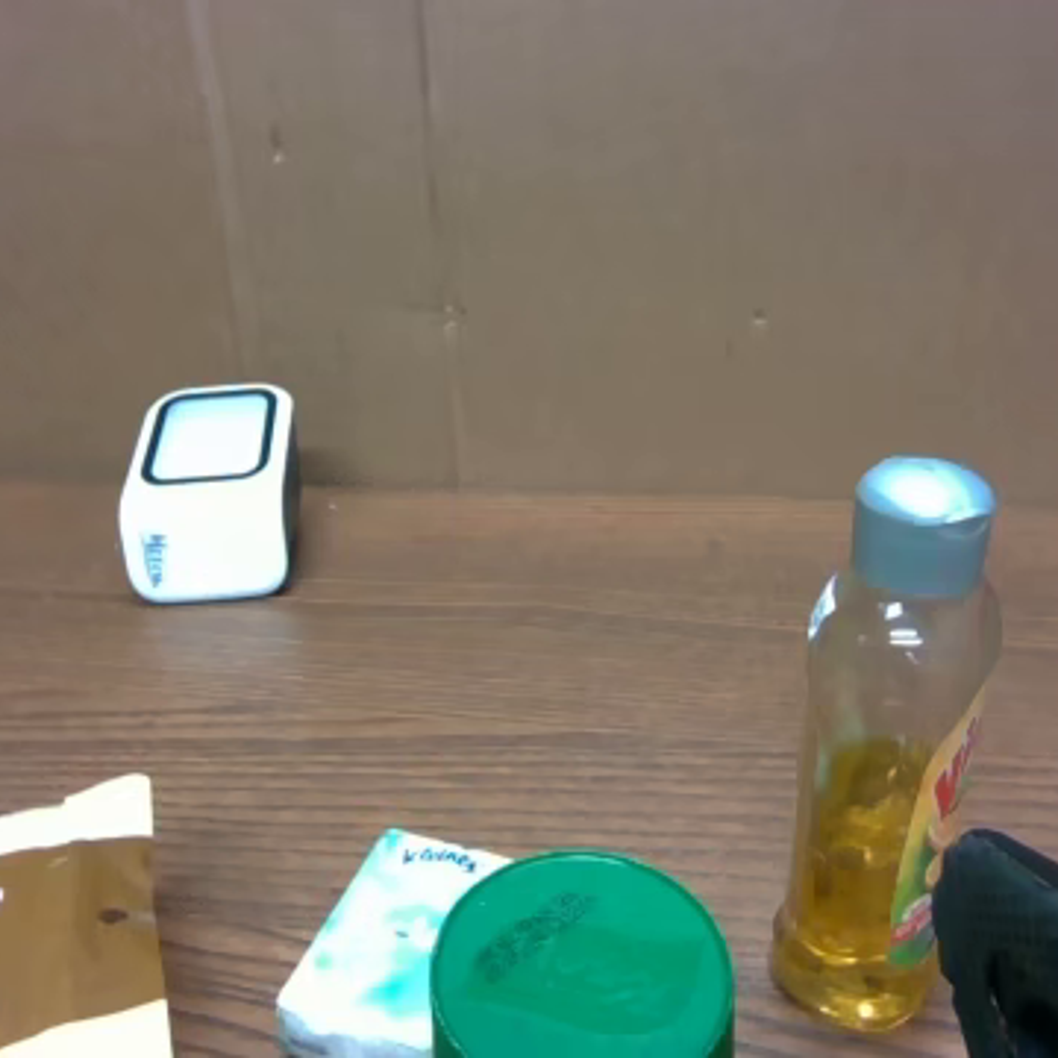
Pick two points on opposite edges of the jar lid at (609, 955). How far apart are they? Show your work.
Physical size: about 6.4 cm
Edge pixels: (436, 955), (727, 955)
Size in pixels = 727 - 436 = 291 px
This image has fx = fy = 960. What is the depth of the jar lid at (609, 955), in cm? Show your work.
Depth = focal length * physical size / size in pixels = 960 * 6.4 / 291 = 21.1 cm
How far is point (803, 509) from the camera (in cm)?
59.1
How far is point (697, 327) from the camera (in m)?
0.578
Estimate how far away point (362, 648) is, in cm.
48.0
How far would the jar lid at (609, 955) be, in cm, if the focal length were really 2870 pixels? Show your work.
Depth = focal length * physical size / size in pixels = 2870 * 6.4 / 291 = 63.1 cm
